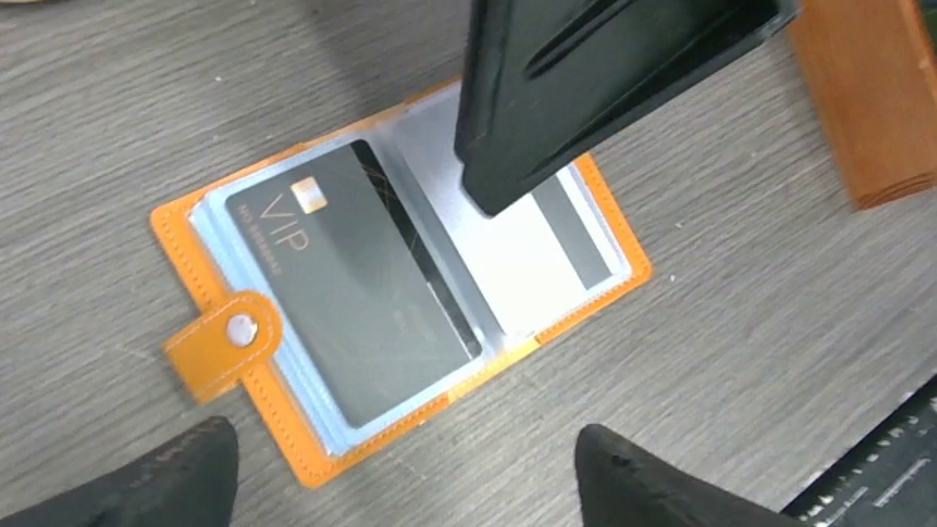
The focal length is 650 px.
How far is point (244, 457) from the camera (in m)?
0.208
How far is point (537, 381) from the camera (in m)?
0.242
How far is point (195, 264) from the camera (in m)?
0.206
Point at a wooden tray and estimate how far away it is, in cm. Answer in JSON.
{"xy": [874, 79], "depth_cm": 27.2}
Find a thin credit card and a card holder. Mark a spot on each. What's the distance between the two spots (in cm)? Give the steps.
Thin credit card: at (320, 218), depth ≈ 21.3 cm
Card holder: at (377, 296), depth ≈ 21.5 cm
Gap in the image plane ≈ 3.1 cm
Depth gap = 21.5 - 21.3 = 0.2 cm
Total distance = √(gap in the image plane² + depth gap²) = √(3.1² + 0.2²) = 3.1 cm
